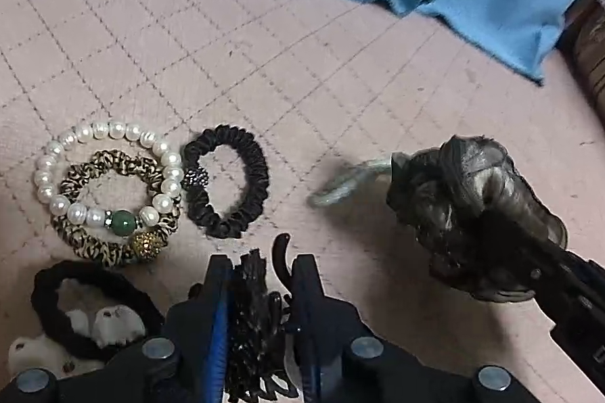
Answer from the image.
> What's the black scrunchie at pixel column 197, row 202's width?
45 millimeters
> Distance of the black scrunchie at pixel column 197, row 202 from the lens?
202 millimeters
